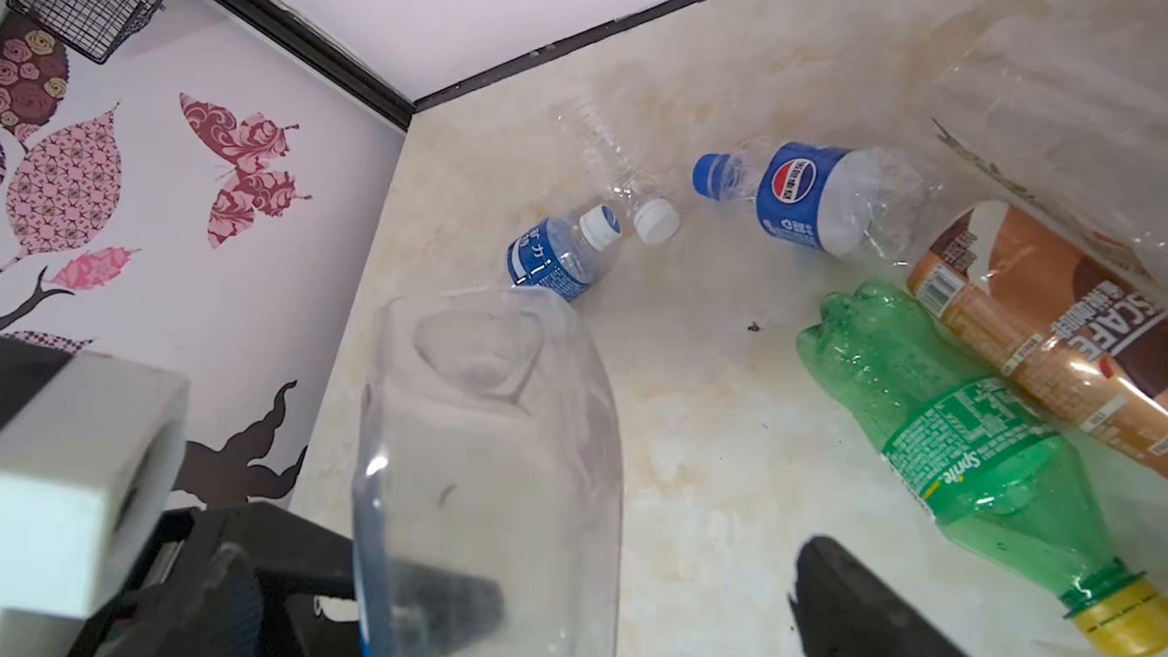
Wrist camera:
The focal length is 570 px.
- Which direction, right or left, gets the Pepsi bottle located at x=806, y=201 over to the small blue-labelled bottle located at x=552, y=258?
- Left
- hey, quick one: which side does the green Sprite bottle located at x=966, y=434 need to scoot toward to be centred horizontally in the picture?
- Left
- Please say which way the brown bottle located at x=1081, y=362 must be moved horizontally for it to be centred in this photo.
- Left
